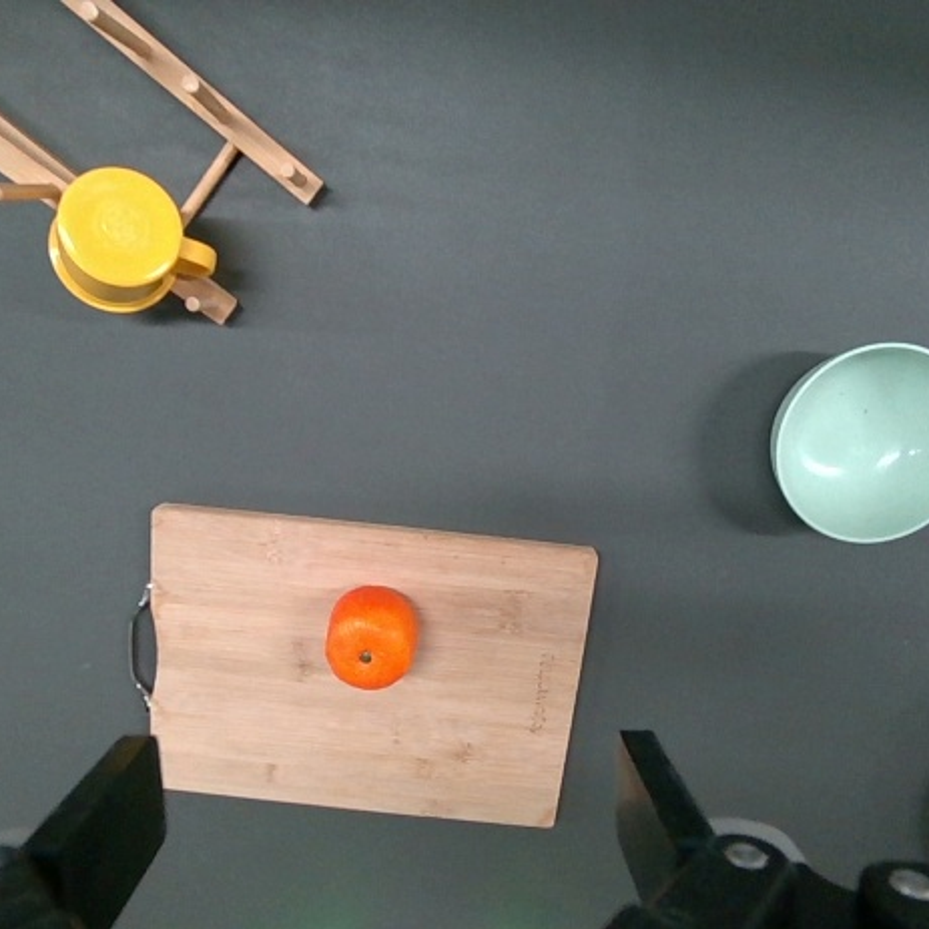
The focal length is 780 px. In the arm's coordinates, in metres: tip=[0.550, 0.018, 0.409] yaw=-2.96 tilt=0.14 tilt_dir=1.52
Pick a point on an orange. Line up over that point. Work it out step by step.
Orange: at (372, 637)
Going straight down, the gripper lands at: (444, 450)
Error right in the picture ≈ -0.051 m
Error up in the picture ≈ -0.117 m
Picture right, in the arm's axes = (cos(yaw), sin(yaw)) = (cos(-2.96), sin(-2.96)) = (-0.984, -0.181)
Picture up, in the arm's axes = (-sin(yaw), cos(yaw)) = (0.181, -0.984)
Move = error right * picture right + error up * picture up = -0.051 * (-0.984, -0.181) + (-0.117) * (0.181, -0.984) = (0.029, 0.124) m
New position = tip + move = (0.550, 0.018) + (0.029, 0.124) = (0.579, 0.142) m
Distance to move = sqrt(0.029^2 + 0.124^2) = 0.127 m
Lined up before the move (within 0.02 m)? 0.127 >= 0.02, so no
